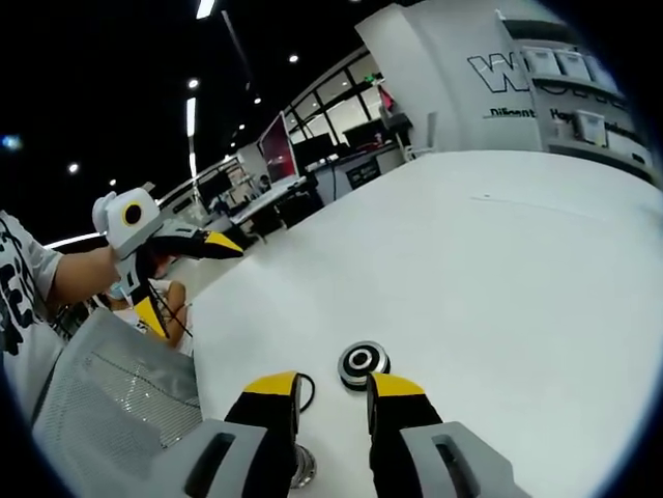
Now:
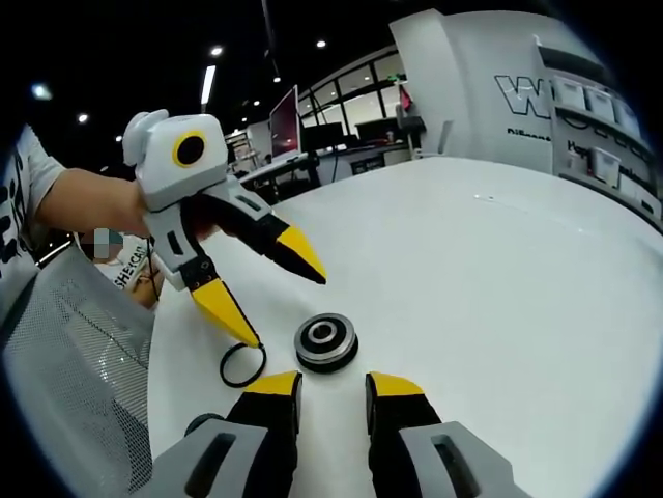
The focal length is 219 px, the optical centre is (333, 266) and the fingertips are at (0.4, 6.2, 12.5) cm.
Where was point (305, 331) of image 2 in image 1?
[345, 359]
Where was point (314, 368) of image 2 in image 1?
[356, 388]
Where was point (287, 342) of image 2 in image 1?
[332, 370]
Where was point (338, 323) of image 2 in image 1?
[371, 349]
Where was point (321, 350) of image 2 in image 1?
[362, 373]
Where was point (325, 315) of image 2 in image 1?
[360, 344]
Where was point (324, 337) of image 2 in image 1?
[363, 363]
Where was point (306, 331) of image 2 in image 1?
[346, 359]
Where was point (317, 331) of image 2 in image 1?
[356, 358]
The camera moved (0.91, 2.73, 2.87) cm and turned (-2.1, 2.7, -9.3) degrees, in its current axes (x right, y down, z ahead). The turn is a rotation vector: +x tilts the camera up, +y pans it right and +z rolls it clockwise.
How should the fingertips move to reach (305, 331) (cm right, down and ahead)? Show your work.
Match in image 1: (345, 359)
Lens distortion: too large to triangulate
Depth ≈ 14.8 cm
Right of the camera ≈ -2.0 cm
Down from the camera ≈ 4.6 cm
From the fingertips = (right, down, depth) - fingertips = (-2.0, 4.6, 14.8) - (0.4, 6.2, 12.5) = (-2.4, -1.6, 2.3) cm
Between the fingers? no
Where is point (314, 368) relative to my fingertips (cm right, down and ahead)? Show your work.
Match in image 1: (356, 388)
Lens distortion: too large to triangulate
Depth ≈ 13.4 cm
Right of the camera ≈ -1.2 cm
Down from the camera ≈ 6.8 cm
From the fingertips = (right, down, depth) - fingertips = (-1.2, 6.8, 13.4) - (0.4, 6.2, 12.5) = (-1.6, 0.6, 0.9) cm
Between the fingers? maybe
